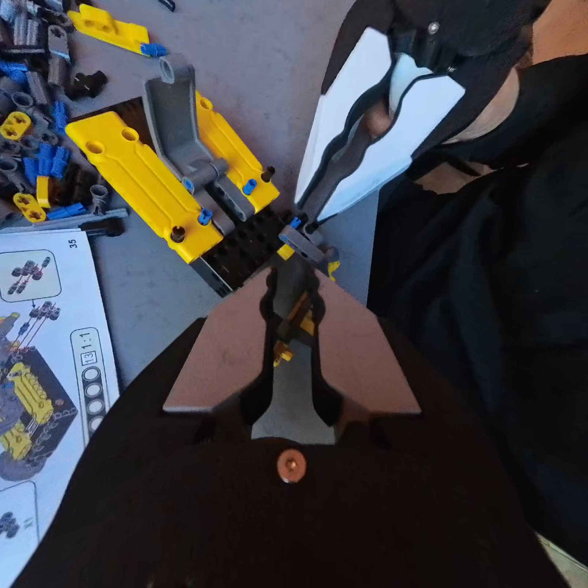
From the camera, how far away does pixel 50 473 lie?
4.29 inches

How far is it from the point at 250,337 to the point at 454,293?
230 millimetres

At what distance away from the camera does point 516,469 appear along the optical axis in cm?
18.9

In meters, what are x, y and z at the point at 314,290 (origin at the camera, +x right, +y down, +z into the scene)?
(0.010, -0.002, 0.115)

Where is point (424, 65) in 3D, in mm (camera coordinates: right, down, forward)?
(77, -135, 146)

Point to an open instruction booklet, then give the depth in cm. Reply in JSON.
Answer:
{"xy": [47, 349], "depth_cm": 11.8}

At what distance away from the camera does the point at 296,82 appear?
0.674 ft

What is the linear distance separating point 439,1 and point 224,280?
0.182 m

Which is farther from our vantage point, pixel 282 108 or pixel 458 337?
pixel 458 337

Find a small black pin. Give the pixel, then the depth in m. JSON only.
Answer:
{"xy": [313, 226], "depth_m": 0.159}

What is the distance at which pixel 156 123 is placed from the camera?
0.343ft

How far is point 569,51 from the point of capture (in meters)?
1.543

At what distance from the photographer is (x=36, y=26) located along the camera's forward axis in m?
0.125

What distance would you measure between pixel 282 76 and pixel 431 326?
0.862 ft

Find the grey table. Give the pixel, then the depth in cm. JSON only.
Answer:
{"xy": [261, 57], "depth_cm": 19.2}

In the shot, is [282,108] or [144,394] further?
[282,108]

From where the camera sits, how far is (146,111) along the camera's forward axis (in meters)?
0.099

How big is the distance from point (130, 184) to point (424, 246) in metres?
0.276

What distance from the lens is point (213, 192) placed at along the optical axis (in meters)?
0.132

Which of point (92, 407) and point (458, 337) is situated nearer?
point (92, 407)
